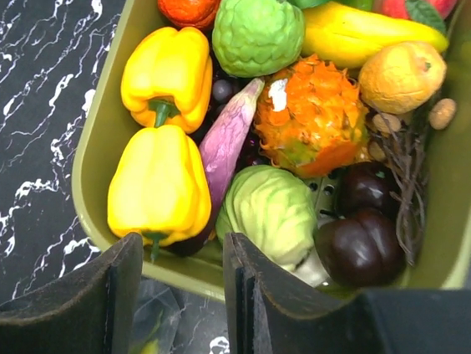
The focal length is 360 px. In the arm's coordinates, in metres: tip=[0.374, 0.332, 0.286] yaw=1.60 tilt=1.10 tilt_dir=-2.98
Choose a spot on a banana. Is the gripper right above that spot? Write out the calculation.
Banana: pixel (347, 32)
Where the gripper would land: (249, 259)
Error right in the image ≈ 0.106 m
Error up in the image ≈ 0.191 m
Image right, in the arm's axes = (cos(yaw), sin(yaw)) = (cos(1.60), sin(1.60)) = (-0.029, 1.000)
Image up, in the arm's axes = (-sin(yaw), cos(yaw)) = (-1.000, -0.029)
Move = error right · image right + error up · image up = 0.106 · (-0.029, 1.000) + 0.191 · (-1.000, -0.029) = (-0.194, 0.100) m
New position = tip + move = (0.374, 0.332) + (-0.194, 0.100) = (0.180, 0.432) m
Distance to move = √((-0.194)² + 0.100²) = 0.218 m
Lined up (within 0.02 m)? 0.218 ≥ 0.02, so no
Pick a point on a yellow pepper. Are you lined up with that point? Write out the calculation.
Yellow pepper: pixel (168, 74)
Where the gripper would land: (249, 259)
Error right in the image ≈ -0.039 m
Error up in the image ≈ 0.135 m
Image right, in the arm's axes = (cos(yaw), sin(yaw)) = (cos(1.60), sin(1.60)) = (-0.029, 1.000)
Image up, in the arm's axes = (-sin(yaw), cos(yaw)) = (-1.000, -0.029)
Move = error right · image right + error up · image up = -0.039 · (-0.029, 1.000) + 0.135 · (-1.000, -0.029) = (-0.134, -0.043) m
New position = tip + move = (0.374, 0.332) + (-0.134, -0.043) = (0.240, 0.289) m
Distance to move = √((-0.134)² + (-0.043)²) = 0.141 m
Lined up (within 0.02 m)? 0.141 ≥ 0.02, so no
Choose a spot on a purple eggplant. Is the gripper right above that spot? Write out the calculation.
Purple eggplant: pixel (222, 143)
Where the gripper would land: (249, 259)
Error right in the image ≈ -0.005 m
Error up in the image ≈ 0.091 m
Image right, in the arm's axes = (cos(yaw), sin(yaw)) = (cos(1.60), sin(1.60)) = (-0.029, 1.000)
Image up, in the arm's axes = (-sin(yaw), cos(yaw)) = (-1.000, -0.029)
Move = error right · image right + error up · image up = -0.005 · (-0.029, 1.000) + 0.091 · (-1.000, -0.029) = (-0.091, -0.008) m
New position = tip + move = (0.374, 0.332) + (-0.091, -0.008) = (0.283, 0.324) m
Distance to move = √((-0.091)² + (-0.008)²) = 0.091 m
Lined up (within 0.02 m)? 0.091 ≥ 0.02, so no
